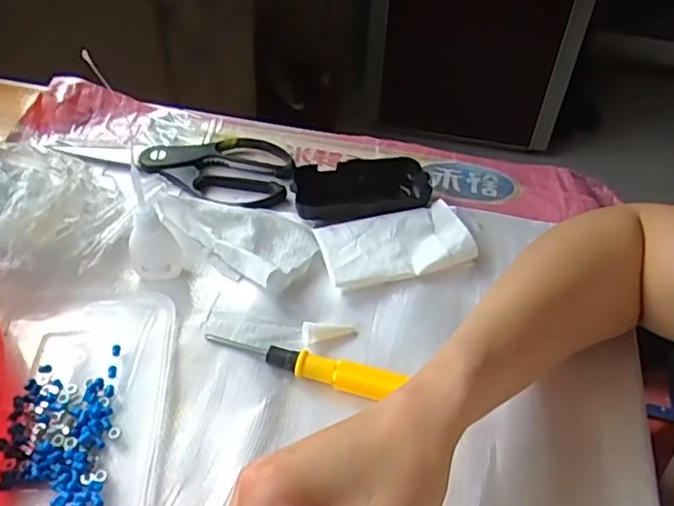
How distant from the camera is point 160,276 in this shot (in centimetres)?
45.7

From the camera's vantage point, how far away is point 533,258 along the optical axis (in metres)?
0.389

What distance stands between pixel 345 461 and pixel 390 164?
0.325 meters

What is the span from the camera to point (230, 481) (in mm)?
354

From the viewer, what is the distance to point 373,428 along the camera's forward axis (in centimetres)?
27.1

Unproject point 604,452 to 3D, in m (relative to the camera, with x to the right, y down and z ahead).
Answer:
(0.162, 0.121, 0.379)

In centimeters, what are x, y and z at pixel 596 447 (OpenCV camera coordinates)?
(15.8, 11.8, 38.1)

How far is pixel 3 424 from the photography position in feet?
1.196

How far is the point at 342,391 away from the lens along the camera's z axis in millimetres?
398

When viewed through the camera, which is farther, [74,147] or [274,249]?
[74,147]

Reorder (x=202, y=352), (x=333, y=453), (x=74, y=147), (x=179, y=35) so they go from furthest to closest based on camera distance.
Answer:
(x=179, y=35) → (x=74, y=147) → (x=202, y=352) → (x=333, y=453)

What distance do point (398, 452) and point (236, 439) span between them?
143mm

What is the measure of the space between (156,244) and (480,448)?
254 mm

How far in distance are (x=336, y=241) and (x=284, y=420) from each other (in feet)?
0.493

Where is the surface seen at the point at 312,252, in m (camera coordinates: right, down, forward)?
(-0.018, -0.001, 0.472)

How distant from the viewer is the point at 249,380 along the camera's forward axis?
39.9 centimetres

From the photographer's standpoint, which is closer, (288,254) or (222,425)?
(222,425)

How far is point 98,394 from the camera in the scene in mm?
382

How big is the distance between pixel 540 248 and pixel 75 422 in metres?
0.303

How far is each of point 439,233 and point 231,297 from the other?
0.169m

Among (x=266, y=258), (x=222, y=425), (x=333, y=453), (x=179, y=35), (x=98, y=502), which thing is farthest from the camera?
(x=179, y=35)

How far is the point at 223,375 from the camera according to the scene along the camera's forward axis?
1.317ft

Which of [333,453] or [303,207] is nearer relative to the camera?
[333,453]
